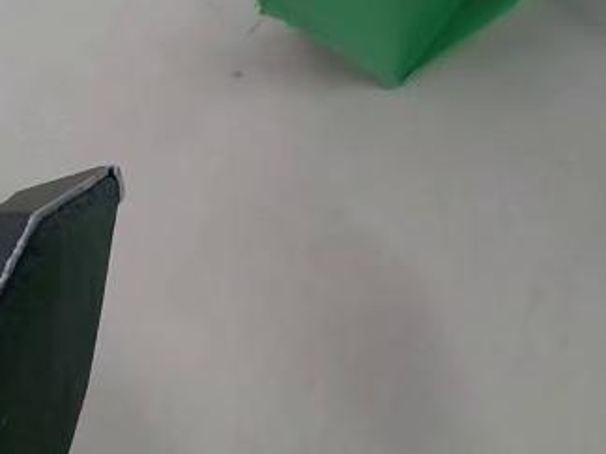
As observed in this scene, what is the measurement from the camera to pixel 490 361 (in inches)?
6.21

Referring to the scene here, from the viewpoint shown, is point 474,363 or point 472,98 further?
point 472,98

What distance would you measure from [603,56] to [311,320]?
0.121m

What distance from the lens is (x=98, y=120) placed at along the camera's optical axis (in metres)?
0.178

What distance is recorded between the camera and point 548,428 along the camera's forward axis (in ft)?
0.495

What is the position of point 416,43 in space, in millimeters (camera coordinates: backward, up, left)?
(-193, 49, -30)

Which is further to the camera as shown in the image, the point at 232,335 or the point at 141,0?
the point at 141,0

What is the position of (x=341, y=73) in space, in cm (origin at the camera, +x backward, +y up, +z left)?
(-19.5, 4.1, -1.0)

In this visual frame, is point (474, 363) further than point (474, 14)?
No

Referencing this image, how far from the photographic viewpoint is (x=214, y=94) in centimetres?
18.7

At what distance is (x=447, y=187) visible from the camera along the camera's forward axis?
0.180 meters

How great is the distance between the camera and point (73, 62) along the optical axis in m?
0.187

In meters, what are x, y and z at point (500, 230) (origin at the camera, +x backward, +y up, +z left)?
(-0.175, -0.001, -0.046)

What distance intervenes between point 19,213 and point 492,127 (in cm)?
14.2

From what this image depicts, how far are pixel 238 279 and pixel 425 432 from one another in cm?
4.9

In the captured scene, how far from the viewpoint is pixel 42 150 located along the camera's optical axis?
0.172m

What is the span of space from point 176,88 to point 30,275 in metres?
0.121

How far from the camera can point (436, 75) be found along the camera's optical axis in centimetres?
19.9

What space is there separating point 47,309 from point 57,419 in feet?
0.038

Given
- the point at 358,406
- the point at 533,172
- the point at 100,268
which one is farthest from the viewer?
the point at 533,172

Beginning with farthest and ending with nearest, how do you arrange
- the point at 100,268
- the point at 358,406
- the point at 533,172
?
the point at 533,172 → the point at 358,406 → the point at 100,268

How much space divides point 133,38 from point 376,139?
0.070 metres

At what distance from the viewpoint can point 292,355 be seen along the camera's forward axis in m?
0.154
